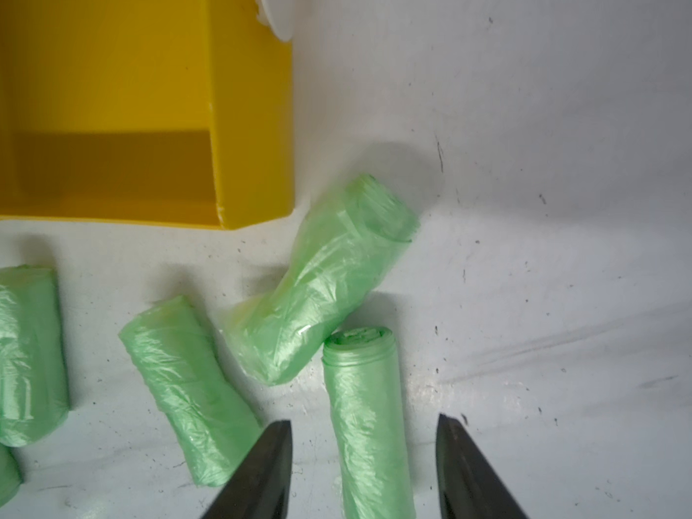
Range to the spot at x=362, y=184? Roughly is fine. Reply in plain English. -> From the viewpoint of this photo, the spot at x=362, y=184 is 15 cm away.
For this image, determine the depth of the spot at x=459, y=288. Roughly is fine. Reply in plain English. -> The spot at x=459, y=288 has a depth from the camera of 17 cm.
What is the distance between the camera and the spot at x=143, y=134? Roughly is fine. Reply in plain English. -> The spot at x=143, y=134 lies at roughly 20 cm from the camera.
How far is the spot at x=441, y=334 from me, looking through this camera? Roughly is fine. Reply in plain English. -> The distance between the lens and the spot at x=441, y=334 is 18 cm.
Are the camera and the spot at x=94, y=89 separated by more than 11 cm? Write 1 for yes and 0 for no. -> 1
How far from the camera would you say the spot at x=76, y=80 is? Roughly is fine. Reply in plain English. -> The estimated depth of the spot at x=76, y=80 from the camera is 21 cm.
